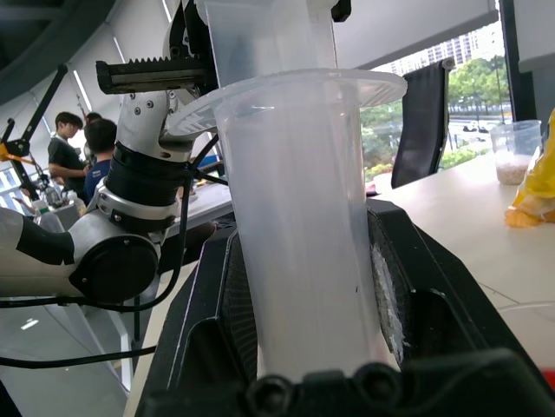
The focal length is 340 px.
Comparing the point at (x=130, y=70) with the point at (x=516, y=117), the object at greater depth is the point at (x=516, y=117).
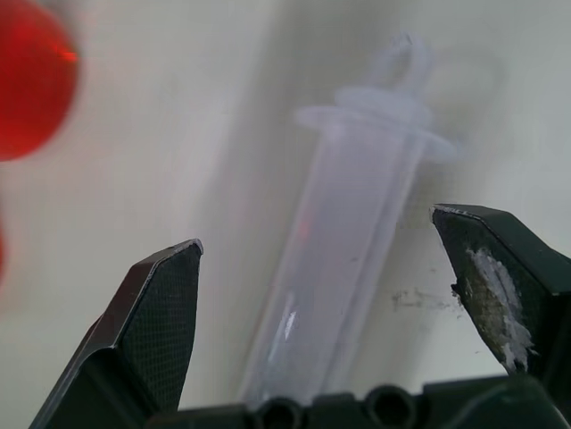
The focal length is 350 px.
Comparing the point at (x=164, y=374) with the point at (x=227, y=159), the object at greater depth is the point at (x=227, y=159).
